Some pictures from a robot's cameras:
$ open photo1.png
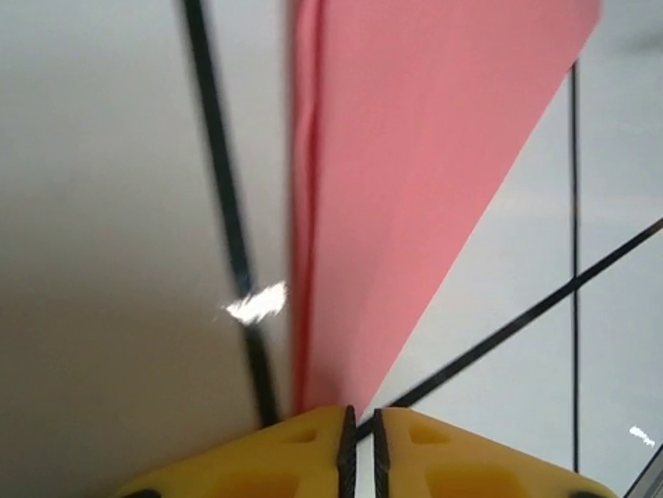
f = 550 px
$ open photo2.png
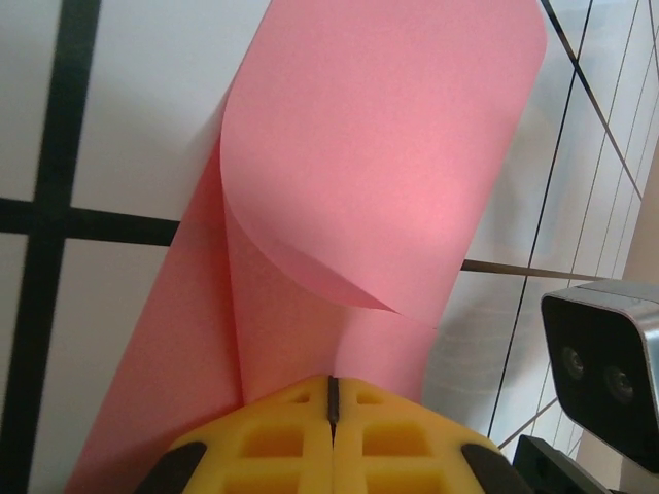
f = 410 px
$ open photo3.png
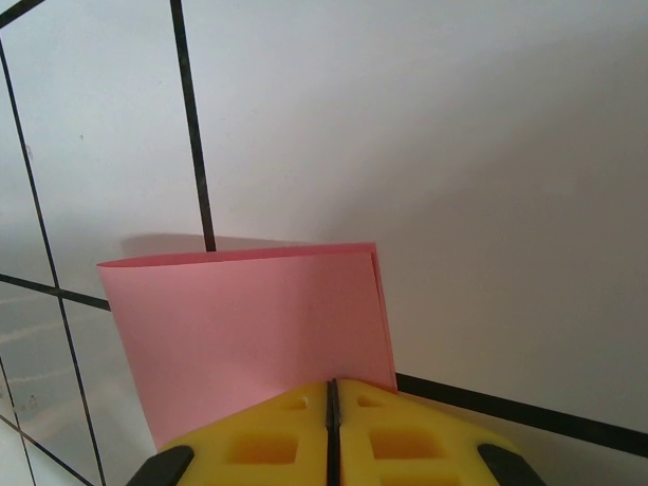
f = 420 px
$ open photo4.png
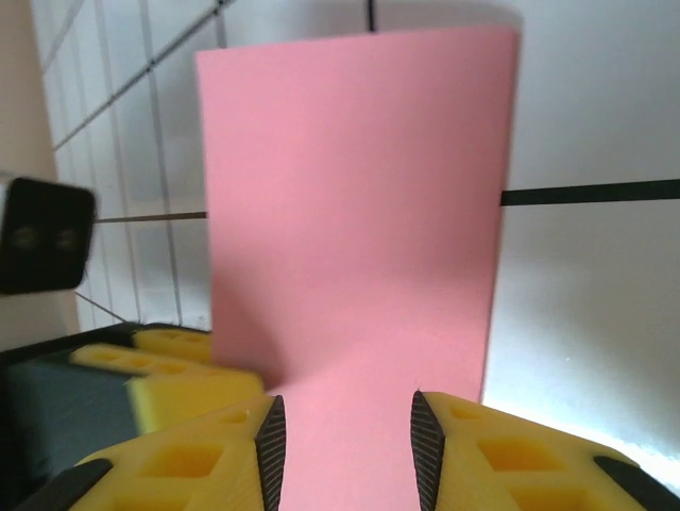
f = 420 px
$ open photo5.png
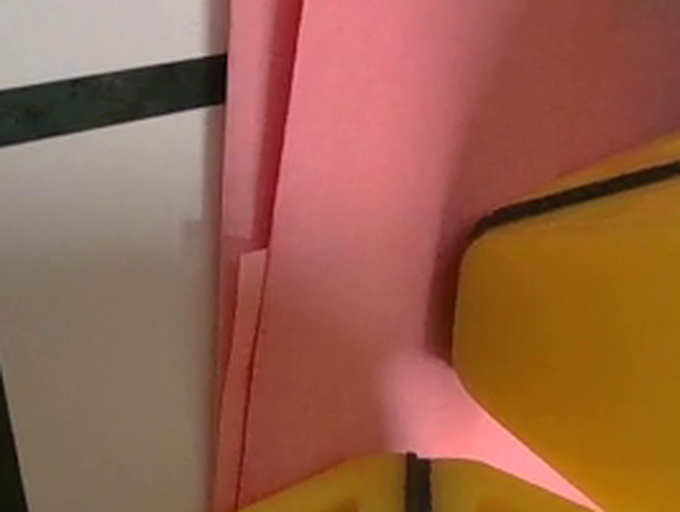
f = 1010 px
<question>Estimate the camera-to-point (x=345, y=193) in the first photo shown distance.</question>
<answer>Estimated at 9.1 cm.</answer>
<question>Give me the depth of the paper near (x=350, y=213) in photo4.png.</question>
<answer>It's about 12.9 cm away.</answer>
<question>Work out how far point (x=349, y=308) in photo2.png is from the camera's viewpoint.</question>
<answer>9.7 cm or so.</answer>
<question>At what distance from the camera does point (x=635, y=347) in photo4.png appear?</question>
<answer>9.2 cm.</answer>
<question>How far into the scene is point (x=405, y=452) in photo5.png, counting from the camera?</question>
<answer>The depth is 9.9 cm.</answer>
